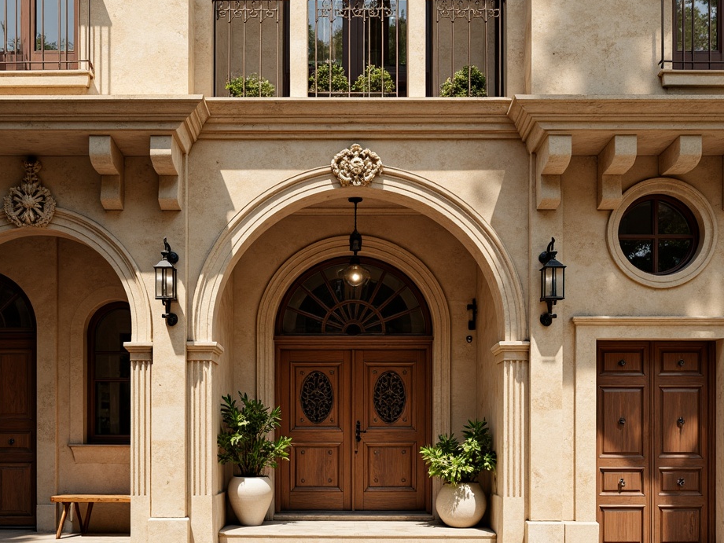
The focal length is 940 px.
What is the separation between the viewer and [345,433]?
470 inches

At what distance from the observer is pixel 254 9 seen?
10.4m

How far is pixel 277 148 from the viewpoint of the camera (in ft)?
32.8

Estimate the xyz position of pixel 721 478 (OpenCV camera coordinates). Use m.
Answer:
(3.68, 2.12, 9.79)

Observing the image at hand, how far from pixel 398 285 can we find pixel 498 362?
8.07ft

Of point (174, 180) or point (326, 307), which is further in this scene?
point (326, 307)

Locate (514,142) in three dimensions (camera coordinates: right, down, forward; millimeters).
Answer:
(1611, -1363, 9969)

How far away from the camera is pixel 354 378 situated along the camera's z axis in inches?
472

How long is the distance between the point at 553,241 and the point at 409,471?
3914 mm

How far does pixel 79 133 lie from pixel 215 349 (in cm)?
260

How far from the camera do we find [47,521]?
437 inches

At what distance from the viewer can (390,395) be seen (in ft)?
39.4

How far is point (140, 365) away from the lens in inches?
383

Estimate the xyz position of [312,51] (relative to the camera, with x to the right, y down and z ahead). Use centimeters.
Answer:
(-57, -253, 1078)

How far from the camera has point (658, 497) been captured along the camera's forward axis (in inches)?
394

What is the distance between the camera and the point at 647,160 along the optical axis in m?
9.98

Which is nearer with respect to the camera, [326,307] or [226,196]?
[226,196]

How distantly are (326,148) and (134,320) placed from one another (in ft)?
8.90

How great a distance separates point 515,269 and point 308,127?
263 centimetres

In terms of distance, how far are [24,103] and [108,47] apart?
1.11 meters

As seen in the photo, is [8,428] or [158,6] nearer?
[158,6]
